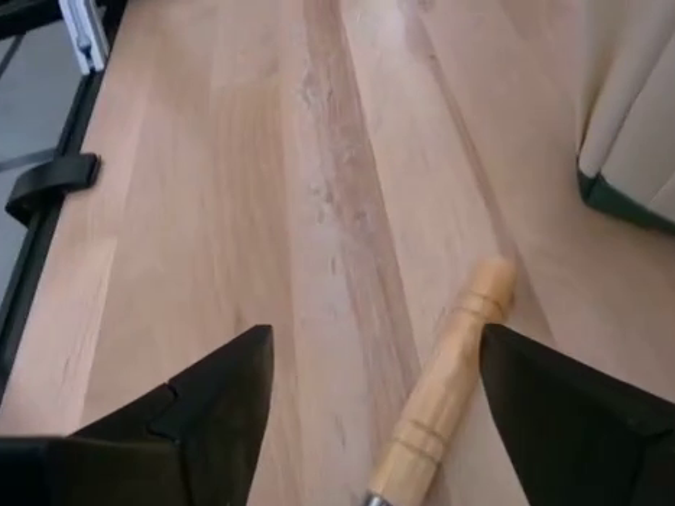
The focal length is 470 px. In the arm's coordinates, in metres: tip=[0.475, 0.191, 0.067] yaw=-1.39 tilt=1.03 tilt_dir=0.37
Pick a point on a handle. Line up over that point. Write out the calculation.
Handle: at (444, 391)
Where the gripper would land: (411, 414)
Offset right in the image ≈ 0.011 m
Offset up in the image ≈ 0.007 m
Image right, in the arm's axes = (cos(yaw), sin(yaw)) = (cos(-1.39), sin(-1.39)) = (0.180, -0.984)
Image up, in the arm's axes = (-sin(yaw), cos(yaw)) = (0.984, 0.180)
Move = offset right · image right + offset up · image up = 0.011 · (0.180, -0.984) + 0.007 · (0.984, 0.180) = (0.009, -0.010) m
New position = tip + move = (0.475, 0.191) + (0.009, -0.010) = (0.484, 0.181) m
Length of the move = √(0.009² + (-0.010)²) = 0.013 m
Already lined up (within 0.02 m)? 0.013 < 0.02, so yes
